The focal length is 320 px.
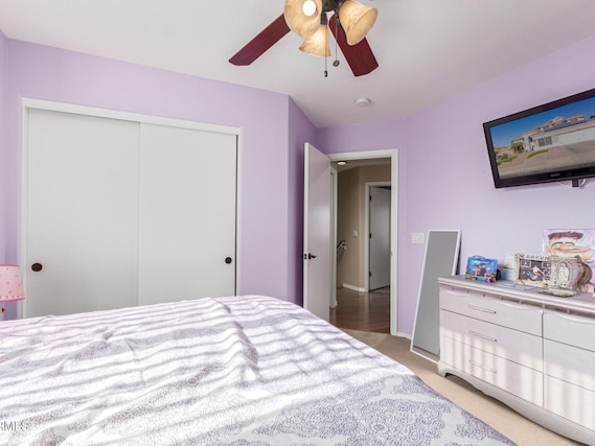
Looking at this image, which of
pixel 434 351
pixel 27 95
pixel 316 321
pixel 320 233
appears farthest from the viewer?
pixel 320 233

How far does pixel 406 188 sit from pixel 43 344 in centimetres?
333

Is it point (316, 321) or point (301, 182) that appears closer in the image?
point (316, 321)

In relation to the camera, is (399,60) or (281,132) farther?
(281,132)

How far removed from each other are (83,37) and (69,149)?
764 millimetres

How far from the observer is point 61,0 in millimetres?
1737

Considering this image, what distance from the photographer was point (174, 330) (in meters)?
1.28

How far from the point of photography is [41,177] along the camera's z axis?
2.16 m

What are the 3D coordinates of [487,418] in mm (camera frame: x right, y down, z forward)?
(1213, 1248, 2043)

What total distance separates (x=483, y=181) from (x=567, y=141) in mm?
723

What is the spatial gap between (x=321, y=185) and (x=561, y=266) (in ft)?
6.94

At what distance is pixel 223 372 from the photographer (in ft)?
3.02

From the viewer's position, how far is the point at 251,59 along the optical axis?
5.67ft

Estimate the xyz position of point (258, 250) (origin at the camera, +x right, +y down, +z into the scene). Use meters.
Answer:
(-0.35, 0.24, 2.82)

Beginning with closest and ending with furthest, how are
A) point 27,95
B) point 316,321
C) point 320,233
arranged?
point 316,321 → point 27,95 → point 320,233

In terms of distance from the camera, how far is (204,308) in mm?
1616

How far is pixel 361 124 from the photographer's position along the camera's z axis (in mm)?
3725

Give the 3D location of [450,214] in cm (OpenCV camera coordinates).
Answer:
(146, -8, 305)

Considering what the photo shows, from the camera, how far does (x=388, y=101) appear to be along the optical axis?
10.2 feet

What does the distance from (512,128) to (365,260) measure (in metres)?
3.80

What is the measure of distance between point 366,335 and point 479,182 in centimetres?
195

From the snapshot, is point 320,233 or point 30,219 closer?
point 30,219

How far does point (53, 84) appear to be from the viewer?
85.1 inches
